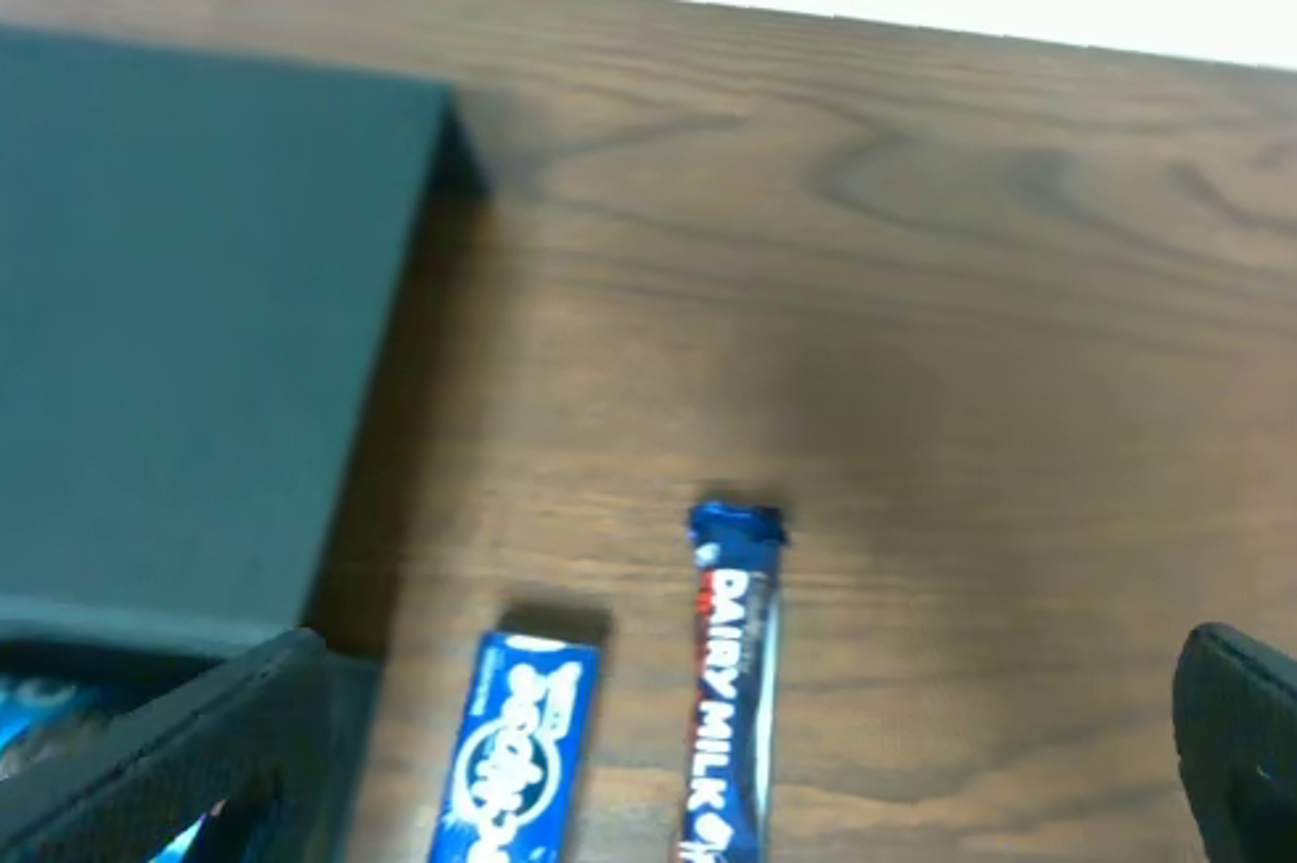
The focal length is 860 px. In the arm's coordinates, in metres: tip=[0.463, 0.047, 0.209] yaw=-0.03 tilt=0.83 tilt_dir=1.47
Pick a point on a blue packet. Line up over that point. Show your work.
Blue packet: at (512, 784)
Going straight down, the gripper lands at: (696, 727)
Offset right in the image ~ -0.056 m
Offset up in the image ~ -0.018 m
Image right, in the arm's axes = (cos(yaw), sin(yaw)) = (cos(-0.03), sin(-0.03)) = (1.000, -0.030)
Image up, in the arm's axes = (-sin(yaw), cos(yaw)) = (0.030, 1.000)
Move = offset right * image right + offset up * image up = -0.056 * (1.000, -0.030) + (-0.018) * (0.030, 1.000) = (-0.057, -0.016) m
Target = tip + move = (0.463, 0.047) + (-0.057, -0.016) = (0.406, 0.031) m
Length of the move = sqrt((-0.057)**2 + (-0.016)**2) = 0.059 m
Lined up already (within 0.02 m)? 0.059 >= 0.02, so no
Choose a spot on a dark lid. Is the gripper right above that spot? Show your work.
Dark lid: at (162, 197)
Going straight down, the gripper lands at: (696, 727)
Offset right in the image ~ -0.167 m
Offset up in the image ~ 0.146 m
Image right, in the arm's axes = (cos(yaw), sin(yaw)) = (cos(-0.03), sin(-0.03)) = (1.000, -0.030)
Image up, in the arm's axes = (-sin(yaw), cos(yaw)) = (0.030, 1.000)
Move = offset right * image right + offset up * image up = -0.167 * (1.000, -0.030) + 0.146 * (0.030, 1.000) = (-0.163, 0.151) m
Target = tip + move = (0.463, 0.047) + (-0.163, 0.151) = (0.300, 0.198) m
Length of the move = sqrt((-0.163)**2 + 0.151**2) = 0.222 m
Lined up (within 0.02 m)? 0.222 >= 0.02, so no
